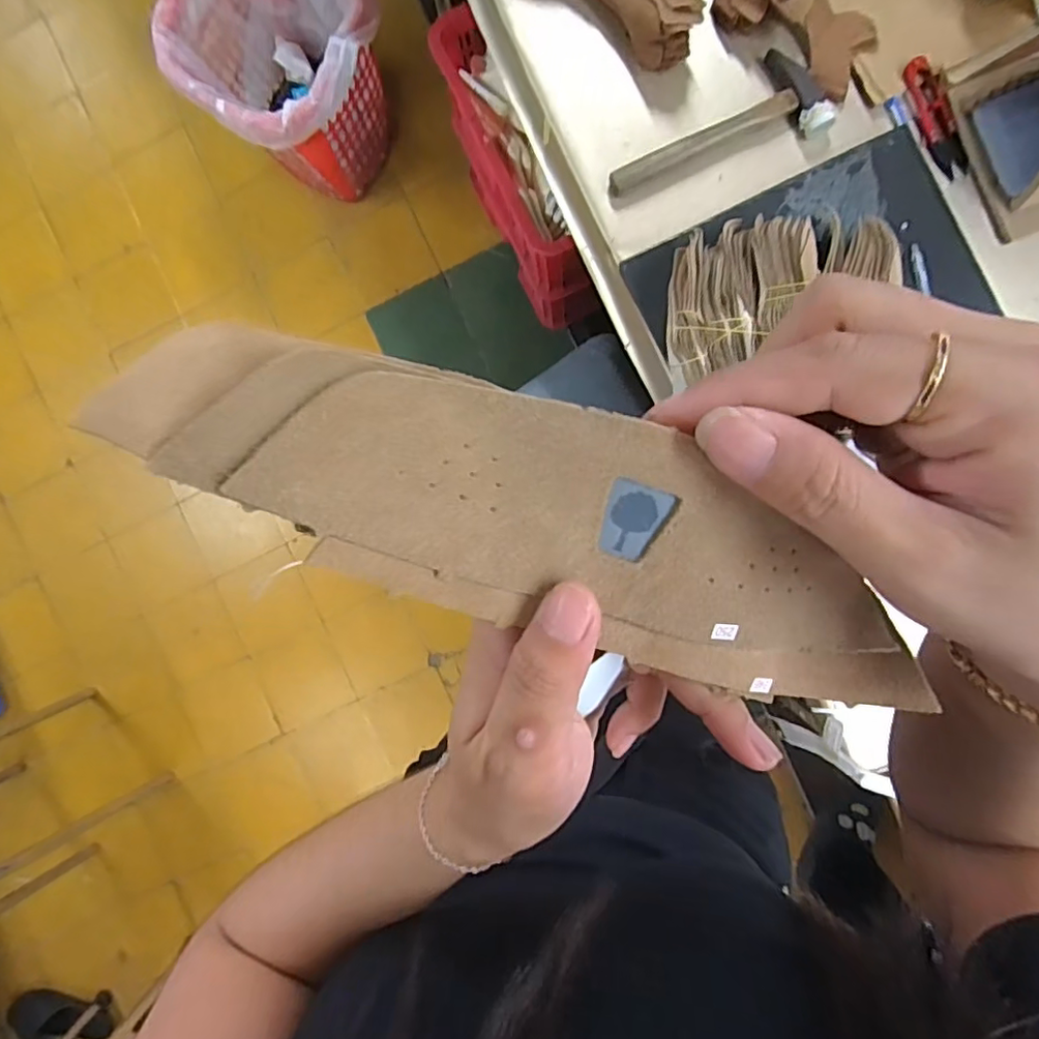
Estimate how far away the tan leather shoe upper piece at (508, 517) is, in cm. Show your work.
Edge pixels: (77, 423), (924, 672)
Physical span across the view: about 23.0 cm
Span in the image = sqrt((924 - 77)^2 + (672 - 423)^2) = 883 px
Focal length: about 610 px
Depth = focal length * physical span / span in the image = 610 * 23.0 / 883 = 15.9 cm
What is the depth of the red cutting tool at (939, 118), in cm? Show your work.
Edge pixels: (913, 58), (953, 179)
Physical span across the view: about 12.4 cm
Span in the image = sqrt((953 - 913)^2 + (179 - 58)^2) = 127 px
Depth = focal length * physical span / span in the image = 610 * 12.4 / 127 = 59.6 cm
